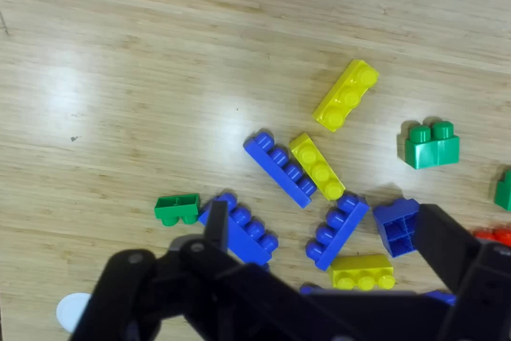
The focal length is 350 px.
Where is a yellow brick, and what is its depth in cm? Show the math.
Location: (358, 78)
Endpoints: (323, 125), (369, 65)
Span in the image = √((369 - 323)² + (125 - 65)²) = 76 px
True span ≈ 9.4 cm
Depth = focal length × true span / span in the image = 350 × 9.4 / 76 = 43.3 cm
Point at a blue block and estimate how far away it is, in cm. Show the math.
Location: (270, 157)
Endpoints: (253, 137), (310, 196)
Span in the image = √((310 - 253)² + (196 - 137)²) = 82 px
True span ≈ 12.4 cm
Depth = focal length × true span / span in the image = 350 × 12.4 / 82 = 52.9 cm
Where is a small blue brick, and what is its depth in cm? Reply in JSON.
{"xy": [251, 243], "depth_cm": 54.5}
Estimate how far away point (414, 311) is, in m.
0.089
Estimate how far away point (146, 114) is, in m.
0.498
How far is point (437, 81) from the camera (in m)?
0.492
